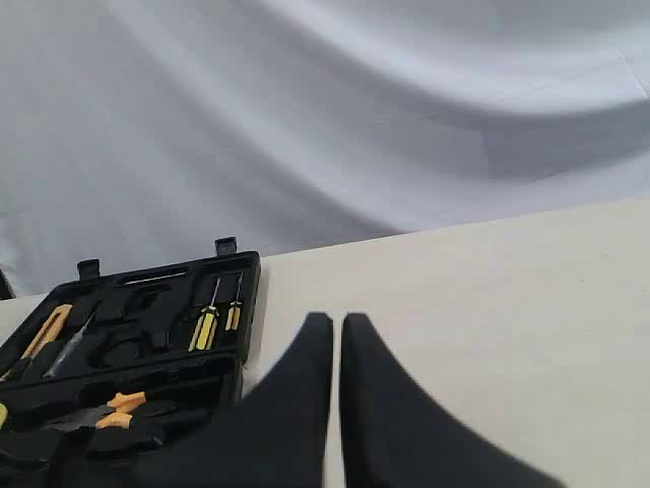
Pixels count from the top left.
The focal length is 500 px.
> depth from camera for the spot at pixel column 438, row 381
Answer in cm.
41.7 cm
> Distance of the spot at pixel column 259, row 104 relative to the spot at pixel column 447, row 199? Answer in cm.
40.5 cm
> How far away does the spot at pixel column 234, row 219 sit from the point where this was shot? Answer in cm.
104.5 cm
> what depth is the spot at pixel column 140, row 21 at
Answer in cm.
91.3 cm
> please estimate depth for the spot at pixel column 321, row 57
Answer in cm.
90.2 cm
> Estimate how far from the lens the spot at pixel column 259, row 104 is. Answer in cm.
95.1 cm
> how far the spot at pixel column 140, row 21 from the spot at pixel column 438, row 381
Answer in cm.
82.0 cm
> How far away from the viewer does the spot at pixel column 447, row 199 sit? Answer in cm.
97.5 cm
